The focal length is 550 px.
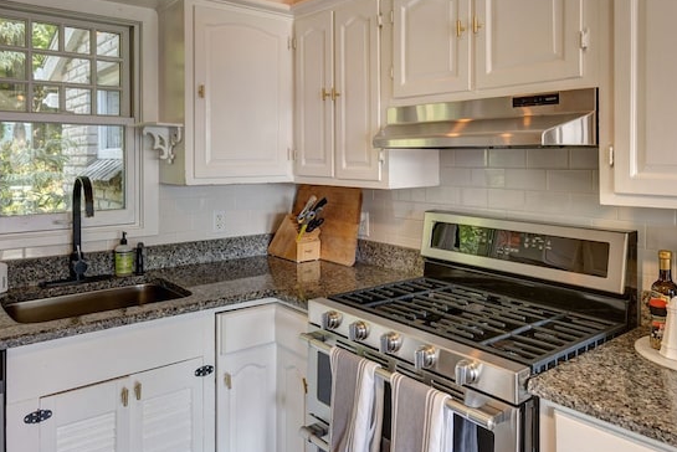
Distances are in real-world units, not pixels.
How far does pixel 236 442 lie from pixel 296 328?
51 centimetres

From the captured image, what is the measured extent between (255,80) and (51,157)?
950 millimetres

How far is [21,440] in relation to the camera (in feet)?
5.47

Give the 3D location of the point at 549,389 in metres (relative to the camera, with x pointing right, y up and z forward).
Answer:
(0.50, -0.38, 1.33)

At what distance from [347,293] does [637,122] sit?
1.10 m

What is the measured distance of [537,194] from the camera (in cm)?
205

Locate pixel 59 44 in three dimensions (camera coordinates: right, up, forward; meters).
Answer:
(-1.19, 0.78, 2.30)

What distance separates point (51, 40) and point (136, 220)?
2.78ft

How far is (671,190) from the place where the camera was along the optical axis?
56.1 inches

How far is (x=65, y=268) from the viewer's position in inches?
91.1

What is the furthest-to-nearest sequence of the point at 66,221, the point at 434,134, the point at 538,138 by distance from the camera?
the point at 66,221 → the point at 434,134 → the point at 538,138

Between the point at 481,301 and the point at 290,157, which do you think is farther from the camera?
the point at 290,157

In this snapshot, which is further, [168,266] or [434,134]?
[168,266]

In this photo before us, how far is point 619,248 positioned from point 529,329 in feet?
1.30

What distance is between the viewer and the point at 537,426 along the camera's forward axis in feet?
4.60

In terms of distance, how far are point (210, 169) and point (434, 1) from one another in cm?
114

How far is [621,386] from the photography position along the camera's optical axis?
131 centimetres

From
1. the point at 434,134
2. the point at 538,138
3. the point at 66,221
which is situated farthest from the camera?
the point at 66,221

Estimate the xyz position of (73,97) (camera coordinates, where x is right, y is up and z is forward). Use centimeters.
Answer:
(-116, 56, 236)

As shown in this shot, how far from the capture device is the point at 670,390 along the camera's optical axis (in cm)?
129

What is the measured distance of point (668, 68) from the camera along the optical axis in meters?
1.40

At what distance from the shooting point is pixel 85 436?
1.80 meters

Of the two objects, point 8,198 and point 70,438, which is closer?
point 70,438
